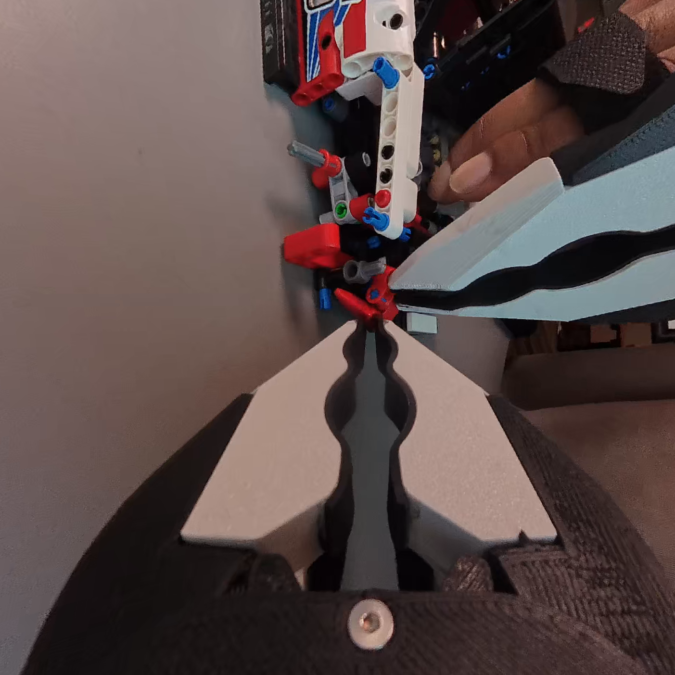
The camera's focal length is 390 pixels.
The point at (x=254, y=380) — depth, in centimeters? 13.0 cm
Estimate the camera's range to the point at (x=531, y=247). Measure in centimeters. 11.3 cm
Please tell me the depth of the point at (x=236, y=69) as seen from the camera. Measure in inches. 5.5 in
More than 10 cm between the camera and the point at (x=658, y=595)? No
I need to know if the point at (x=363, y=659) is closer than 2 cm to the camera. No
